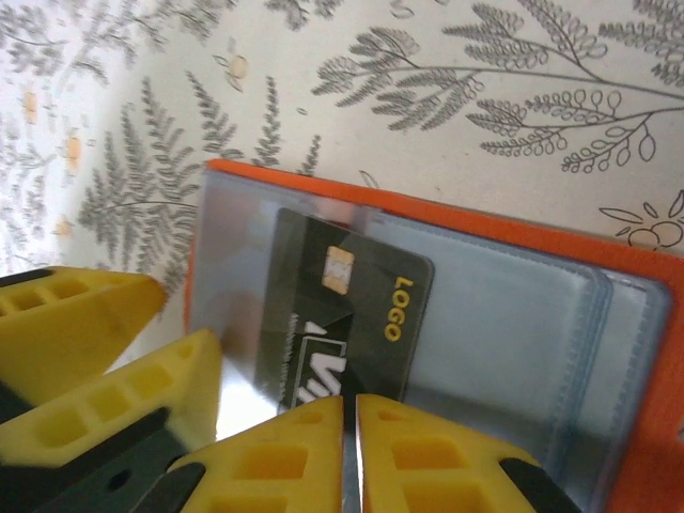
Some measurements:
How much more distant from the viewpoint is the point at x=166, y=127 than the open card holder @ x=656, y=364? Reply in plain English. I'd say 91 mm.
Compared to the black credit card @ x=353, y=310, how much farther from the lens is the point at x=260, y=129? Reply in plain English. About 31 mm further away.
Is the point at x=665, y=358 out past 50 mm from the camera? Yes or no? yes
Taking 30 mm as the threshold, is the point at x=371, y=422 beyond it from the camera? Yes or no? yes
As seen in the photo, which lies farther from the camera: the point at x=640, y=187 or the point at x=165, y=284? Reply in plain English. Looks like the point at x=165, y=284.
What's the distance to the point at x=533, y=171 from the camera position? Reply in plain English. Around 93 mm.
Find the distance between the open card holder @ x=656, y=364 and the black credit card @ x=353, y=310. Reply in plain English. Estimated: 64 mm.
